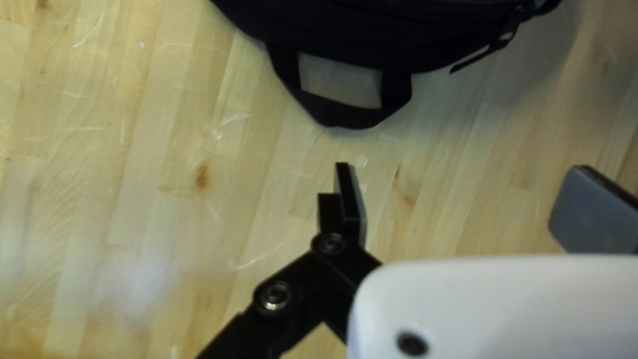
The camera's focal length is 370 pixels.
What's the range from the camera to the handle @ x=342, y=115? around 30.8 cm
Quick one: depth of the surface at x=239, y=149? around 30.1 cm
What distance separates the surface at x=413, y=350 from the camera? around 6.7 cm
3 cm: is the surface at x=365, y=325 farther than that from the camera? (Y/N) Y
